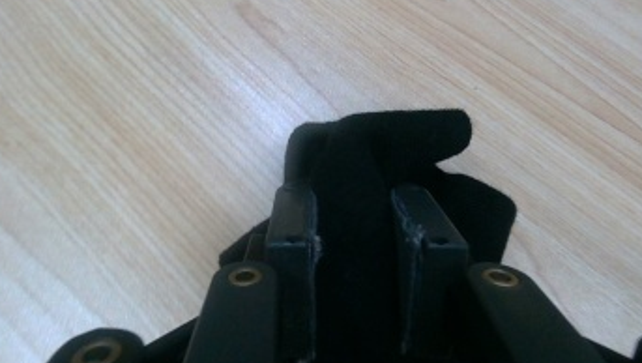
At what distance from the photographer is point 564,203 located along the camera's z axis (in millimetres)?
129

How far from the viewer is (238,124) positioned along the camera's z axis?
0.130m

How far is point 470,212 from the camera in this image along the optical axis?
0.099 m

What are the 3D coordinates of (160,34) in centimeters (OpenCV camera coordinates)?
(-5.6, -5.1, 14.1)

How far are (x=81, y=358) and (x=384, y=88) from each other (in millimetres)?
115

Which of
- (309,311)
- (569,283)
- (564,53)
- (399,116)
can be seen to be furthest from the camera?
(564,53)

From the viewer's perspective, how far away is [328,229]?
0.288 ft

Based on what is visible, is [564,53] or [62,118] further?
[564,53]

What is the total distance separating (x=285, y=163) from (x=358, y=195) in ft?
0.099

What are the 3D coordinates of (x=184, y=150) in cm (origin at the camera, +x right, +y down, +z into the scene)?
(-4.2, -1.0, 12.5)

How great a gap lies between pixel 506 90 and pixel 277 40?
81 mm

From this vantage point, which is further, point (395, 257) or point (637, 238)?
point (637, 238)

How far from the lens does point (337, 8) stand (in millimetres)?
151

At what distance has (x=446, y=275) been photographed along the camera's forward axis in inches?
2.97

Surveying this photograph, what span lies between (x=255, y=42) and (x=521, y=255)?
4.31 inches

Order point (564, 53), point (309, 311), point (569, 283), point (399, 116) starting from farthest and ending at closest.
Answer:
point (564, 53)
point (569, 283)
point (399, 116)
point (309, 311)

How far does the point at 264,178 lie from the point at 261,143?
0.012 meters

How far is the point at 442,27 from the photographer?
152 millimetres

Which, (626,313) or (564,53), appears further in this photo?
(564,53)

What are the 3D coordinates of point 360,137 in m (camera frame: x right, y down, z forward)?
(0.009, -0.010, 0.094)

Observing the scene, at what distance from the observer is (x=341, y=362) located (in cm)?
8.3

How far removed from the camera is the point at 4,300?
10.5 cm

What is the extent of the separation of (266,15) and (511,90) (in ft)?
0.295
